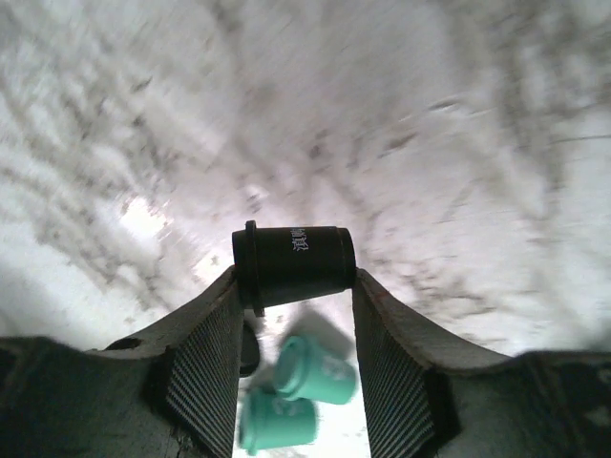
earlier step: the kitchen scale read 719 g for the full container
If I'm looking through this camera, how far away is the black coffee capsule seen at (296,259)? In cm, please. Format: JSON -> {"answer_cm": 13.7}
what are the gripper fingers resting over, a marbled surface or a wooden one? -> a marbled surface
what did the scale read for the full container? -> 719 g
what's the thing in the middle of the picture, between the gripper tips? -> a black coffee capsule
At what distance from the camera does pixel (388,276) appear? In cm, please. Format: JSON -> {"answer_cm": 21.4}
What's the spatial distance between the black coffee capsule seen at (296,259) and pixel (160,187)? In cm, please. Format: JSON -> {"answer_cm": 9.9}
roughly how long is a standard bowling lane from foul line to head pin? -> about 18 metres (60 feet)
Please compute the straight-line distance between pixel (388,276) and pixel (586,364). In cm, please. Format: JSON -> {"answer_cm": 18.3}
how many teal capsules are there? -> two
